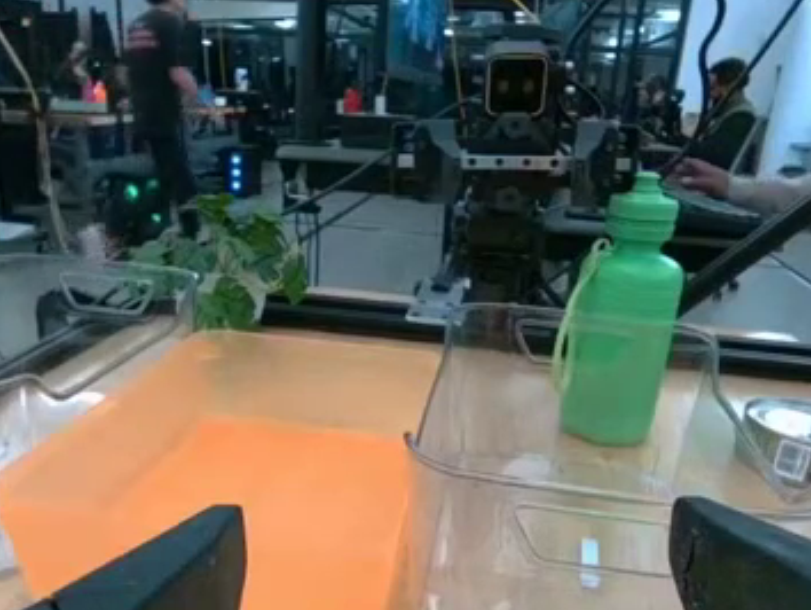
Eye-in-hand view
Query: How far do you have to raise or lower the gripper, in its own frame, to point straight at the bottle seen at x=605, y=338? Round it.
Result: It's 8 cm down.
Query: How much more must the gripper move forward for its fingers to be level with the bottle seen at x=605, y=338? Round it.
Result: Estimated 40 cm.
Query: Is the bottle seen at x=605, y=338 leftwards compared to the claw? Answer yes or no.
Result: no
